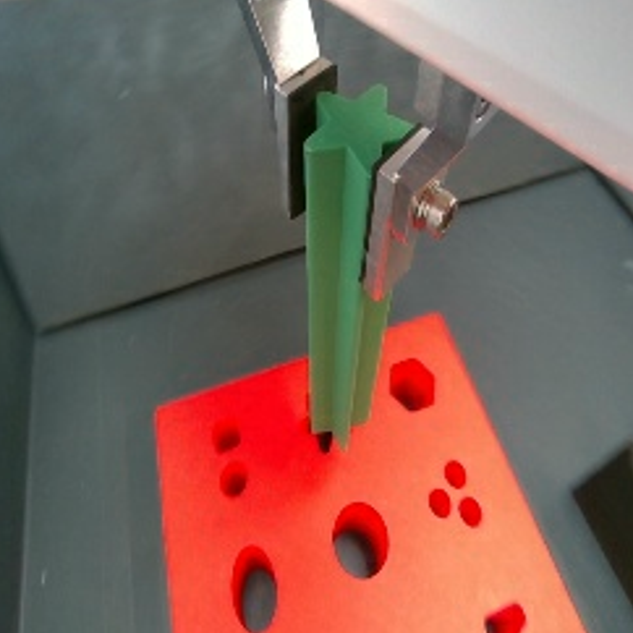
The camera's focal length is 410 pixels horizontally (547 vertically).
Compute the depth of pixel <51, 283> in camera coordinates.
36.9 centimetres
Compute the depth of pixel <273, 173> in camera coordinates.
40.5 centimetres
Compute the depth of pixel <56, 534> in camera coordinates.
30.0 centimetres
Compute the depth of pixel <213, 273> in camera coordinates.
40.8 centimetres
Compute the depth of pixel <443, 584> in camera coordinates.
24.7 centimetres
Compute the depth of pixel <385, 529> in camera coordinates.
26.3 centimetres
